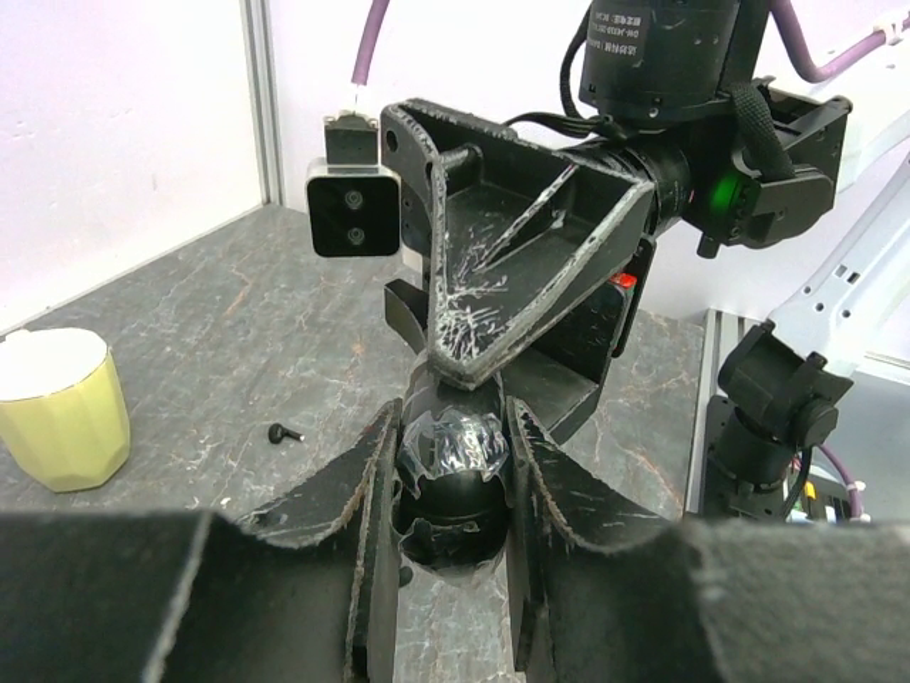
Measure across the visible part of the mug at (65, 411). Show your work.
Actual span ≈ 12.8 cm
Edge pixels: (65, 327), (65, 491)
Span in pixels = 491 − 327 = 164 px
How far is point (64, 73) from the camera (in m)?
0.60
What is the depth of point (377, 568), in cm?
8.5
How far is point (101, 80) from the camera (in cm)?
63.8
